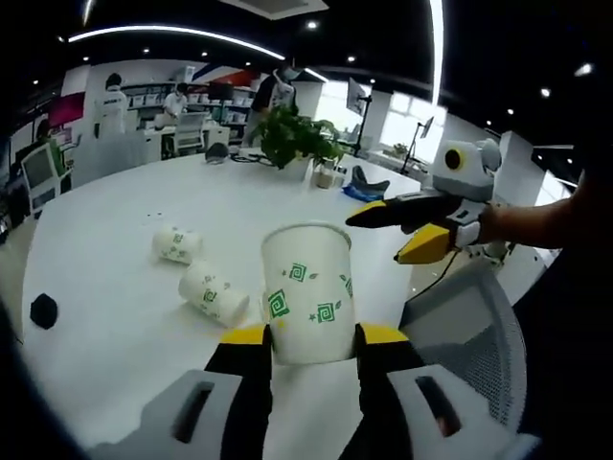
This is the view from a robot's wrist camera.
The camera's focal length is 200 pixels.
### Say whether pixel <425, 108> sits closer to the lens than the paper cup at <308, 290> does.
No.

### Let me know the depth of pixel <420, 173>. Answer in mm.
About 2845 millimetres.

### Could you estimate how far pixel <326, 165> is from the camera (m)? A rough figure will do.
About 0.81 metres.

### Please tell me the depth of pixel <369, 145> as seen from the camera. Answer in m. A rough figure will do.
About 4.34 metres.

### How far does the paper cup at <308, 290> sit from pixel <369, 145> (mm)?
About 4877 millimetres.

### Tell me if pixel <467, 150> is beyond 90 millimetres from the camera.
Yes.

